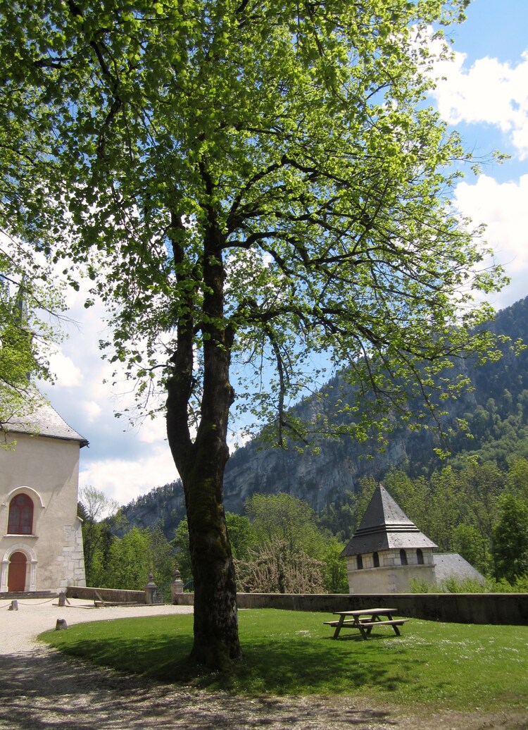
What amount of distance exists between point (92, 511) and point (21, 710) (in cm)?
5357

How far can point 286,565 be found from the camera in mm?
29938

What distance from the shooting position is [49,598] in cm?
2872

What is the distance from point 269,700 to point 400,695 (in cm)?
158

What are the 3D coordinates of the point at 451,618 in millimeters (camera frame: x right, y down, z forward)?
(4327, 5837, 12945)

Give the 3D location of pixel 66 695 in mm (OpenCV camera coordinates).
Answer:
(-2643, 4423, 7512)

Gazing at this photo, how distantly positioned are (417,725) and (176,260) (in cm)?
818

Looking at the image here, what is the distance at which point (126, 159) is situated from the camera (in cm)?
804

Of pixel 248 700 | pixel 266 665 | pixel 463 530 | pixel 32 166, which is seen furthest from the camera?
pixel 463 530

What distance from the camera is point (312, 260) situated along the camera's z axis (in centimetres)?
1070

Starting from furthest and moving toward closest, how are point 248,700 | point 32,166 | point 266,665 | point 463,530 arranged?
1. point 463,530
2. point 32,166
3. point 266,665
4. point 248,700

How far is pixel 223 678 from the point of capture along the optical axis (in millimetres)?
7656

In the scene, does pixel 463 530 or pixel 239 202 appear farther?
pixel 463 530

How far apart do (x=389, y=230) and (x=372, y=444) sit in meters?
5.54

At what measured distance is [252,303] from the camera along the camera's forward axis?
11.9m

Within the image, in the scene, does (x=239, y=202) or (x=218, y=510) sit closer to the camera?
(x=218, y=510)

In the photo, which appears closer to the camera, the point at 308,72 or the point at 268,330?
the point at 308,72

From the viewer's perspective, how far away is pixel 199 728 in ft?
19.1

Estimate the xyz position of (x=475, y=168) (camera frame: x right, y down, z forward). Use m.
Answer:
(4.28, -3.98, 11.35)

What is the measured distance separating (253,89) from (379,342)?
199 inches

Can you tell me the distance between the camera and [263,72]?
9.77 meters

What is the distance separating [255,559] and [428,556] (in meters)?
11.3

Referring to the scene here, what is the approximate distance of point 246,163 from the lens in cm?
945
